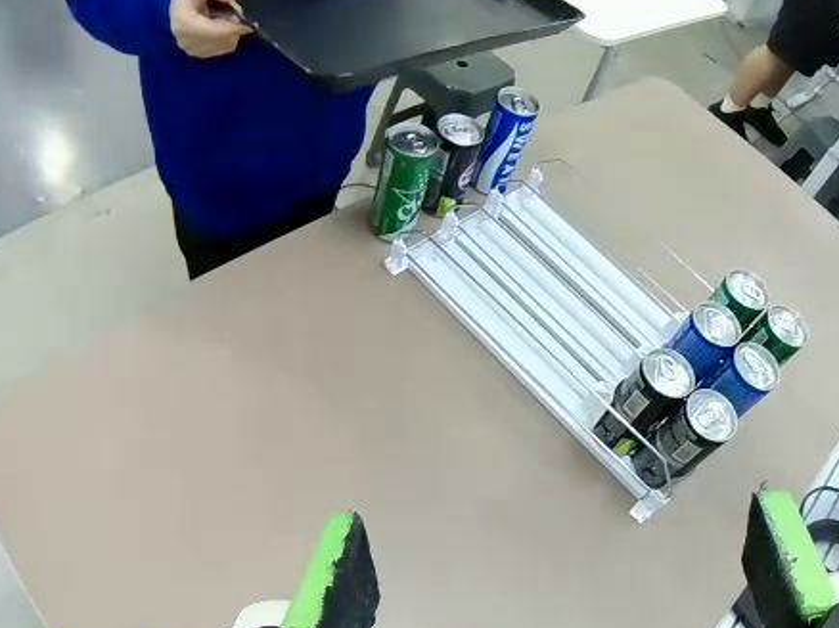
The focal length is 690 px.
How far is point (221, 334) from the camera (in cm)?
62.8
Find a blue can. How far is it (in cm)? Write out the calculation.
Position in the image: (748, 374)
Endpoints: (728, 360), (766, 393)
Apparent size = √((766 - 728)² + (393 - 360)²) = 50 px
Real size ≈ 4.7 cm
Depth = focal length × real size / apparent size = 690 × 4.7 / 50 = 64.9 cm
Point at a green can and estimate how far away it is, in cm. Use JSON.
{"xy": [412, 144], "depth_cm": 67.0}
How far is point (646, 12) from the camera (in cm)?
136.4
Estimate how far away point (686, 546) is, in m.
0.65
